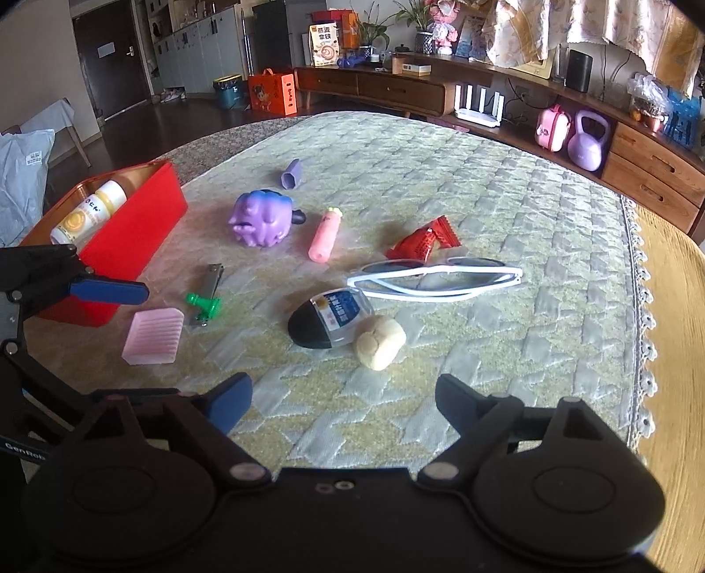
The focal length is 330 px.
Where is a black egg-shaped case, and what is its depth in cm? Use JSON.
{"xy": [326, 318], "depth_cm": 20.0}
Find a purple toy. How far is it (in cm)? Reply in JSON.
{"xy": [261, 217], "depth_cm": 24.2}
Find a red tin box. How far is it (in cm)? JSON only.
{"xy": [136, 229], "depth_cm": 25.3}
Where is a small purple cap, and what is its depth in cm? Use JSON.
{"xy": [291, 174], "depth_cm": 33.2}
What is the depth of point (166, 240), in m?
0.296
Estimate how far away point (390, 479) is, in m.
0.055
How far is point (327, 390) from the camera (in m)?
0.184
